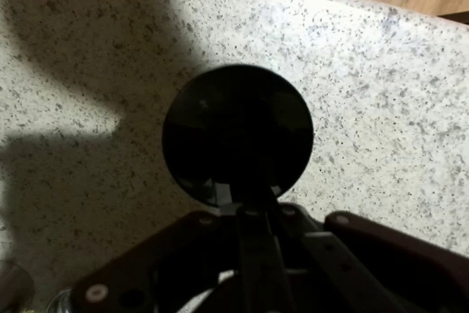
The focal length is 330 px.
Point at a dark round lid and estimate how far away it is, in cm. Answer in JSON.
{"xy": [238, 131], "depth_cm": 16.5}
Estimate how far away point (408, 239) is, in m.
0.109
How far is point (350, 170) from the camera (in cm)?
38.8
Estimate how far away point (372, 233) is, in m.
0.111
